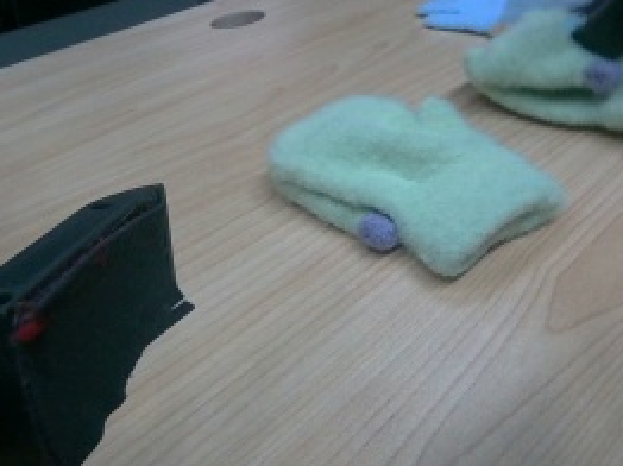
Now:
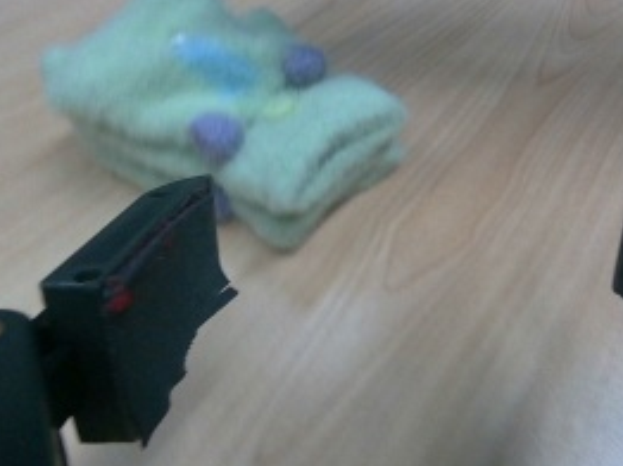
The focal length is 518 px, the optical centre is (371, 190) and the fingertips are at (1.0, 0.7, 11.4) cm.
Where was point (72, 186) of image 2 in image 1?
[256, 210]
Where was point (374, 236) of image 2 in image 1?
[535, 280]
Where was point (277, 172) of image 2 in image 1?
[443, 225]
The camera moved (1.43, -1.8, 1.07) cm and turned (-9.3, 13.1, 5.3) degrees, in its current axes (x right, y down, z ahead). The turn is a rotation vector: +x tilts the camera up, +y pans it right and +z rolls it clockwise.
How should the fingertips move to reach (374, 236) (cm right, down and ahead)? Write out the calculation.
Match in image 1: (535, 280)
Lens distortion: small
With the camera's turn undone = (535, 280) rotated by (9.3, -13.1, -5.3) degrees = (413, 183)
Shift in y = 183 − 236 = -53 px
Pixels from centre = 183 − 190 = -7 px
Depth = (focal length × move down − pixels from centre × move ahead) / shift = (518 × (-1.8) − (-7) × 1.07) / (-53) = (-932.4 − (-7.49)) / (-53) = -924.91 / (-53) = 17.5 cm
Right of the camera = (x − centre x) × depth / focal length = (374 − 371) × 17.5 / 518 = 0.1 cm
Down from the camera = (y − centre y) × depth / focal length = (236 − 190) × 17.5 / 518 = 1.6 cm
Offset = (right, down, depth) − fingertips = (0.1, 1.6, 17.5) − (1.0, 0.7, 11.4) = (-0.9, 0.9, 6.1) cm
Would the fingertips close on that exact spot? no
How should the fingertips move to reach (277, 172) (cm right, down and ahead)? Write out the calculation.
Match in image 1: (443, 225)
Lens distortion: small
With the camera's turn undone = (443, 225) rotated by (9.3, -13.1, -5.3) degrees = (323, 139)
Shift in x = 323 − 277 = 46 px
Pixels from centre = 323 − 371 = -48 px
Depth = (focal length × move right − pixels from centre × move ahead) / shift = (518 × 1.43 − (-48) × 1.07) / 46 = (740.74 − (-51.36)) / 46 = 792.1 / 46 = 17.2 cm
Right of the camera = (x − centre x) × depth / focal length = (277 − 371) × 17.2 / 518 = -3.1 cm
Down from the camera = (y − centre y) × depth / focal length = (172 − 190) × 17.2 / 518 = -0.6 cm
Offset = (right, down, depth) − fingertips = (-3.1, -0.6, 17.2) − (1.0, 0.7, 11.4) = (-4.1, -1.3, 5.8) cm
Would the fingertips close on that exact spot? no
